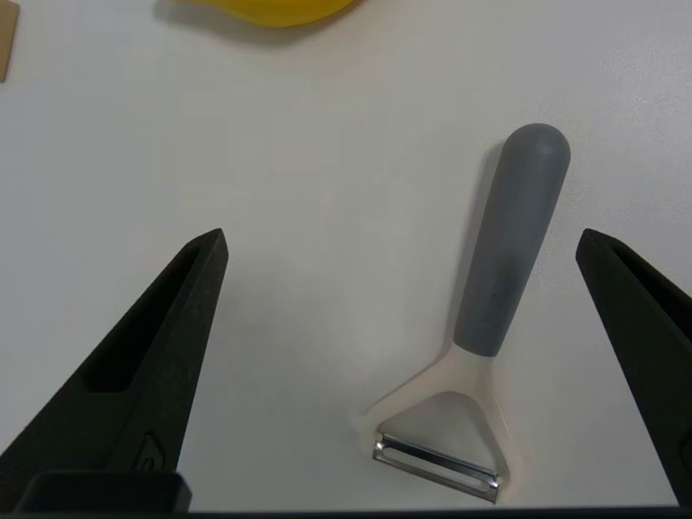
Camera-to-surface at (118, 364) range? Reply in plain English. The surface at (118, 364) sits 0.083 m from the camera.
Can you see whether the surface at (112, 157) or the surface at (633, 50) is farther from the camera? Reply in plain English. Looking at the surface at (112, 157) and the surface at (633, 50), the one further back is the surface at (112, 157).
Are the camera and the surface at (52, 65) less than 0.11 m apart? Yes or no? No.
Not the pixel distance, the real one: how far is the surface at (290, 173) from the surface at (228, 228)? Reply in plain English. Measured point to point, the surface at (290, 173) and the surface at (228, 228) are 0.037 m apart.
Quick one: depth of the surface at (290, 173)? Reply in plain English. The distance from the camera to the surface at (290, 173) is 0.199 m.
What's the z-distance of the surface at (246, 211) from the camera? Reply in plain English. The surface at (246, 211) is at a depth of 0.205 m.
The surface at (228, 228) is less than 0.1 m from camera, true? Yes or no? No.
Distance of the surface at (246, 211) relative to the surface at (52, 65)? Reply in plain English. The vector from the surface at (52, 65) to the surface at (246, 211) has a length of 0.116 m.
